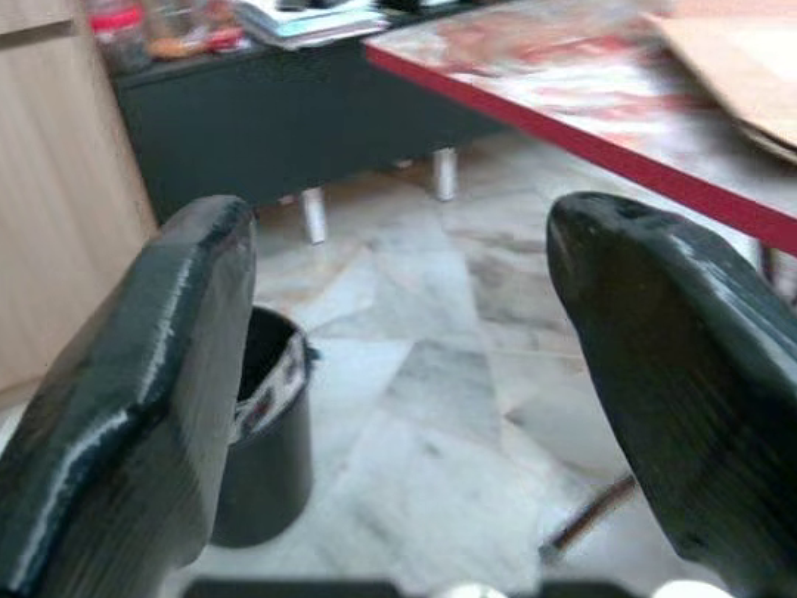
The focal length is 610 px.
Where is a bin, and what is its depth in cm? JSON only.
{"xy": [260, 440], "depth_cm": 78.5}
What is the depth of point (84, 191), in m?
1.003
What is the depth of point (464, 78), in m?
0.449
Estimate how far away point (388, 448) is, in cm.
100.7
